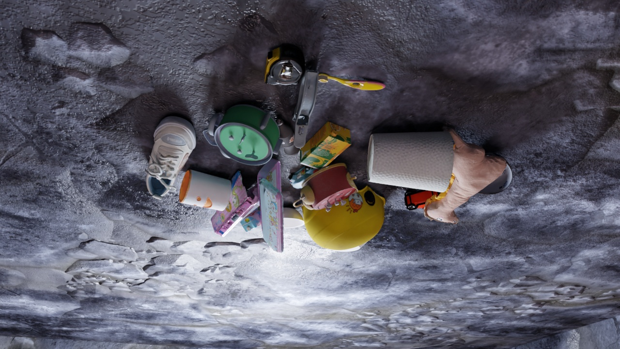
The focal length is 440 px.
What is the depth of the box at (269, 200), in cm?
106.3
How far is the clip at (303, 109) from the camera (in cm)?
85.3
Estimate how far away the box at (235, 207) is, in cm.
115.4
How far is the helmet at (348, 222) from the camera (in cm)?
118.6
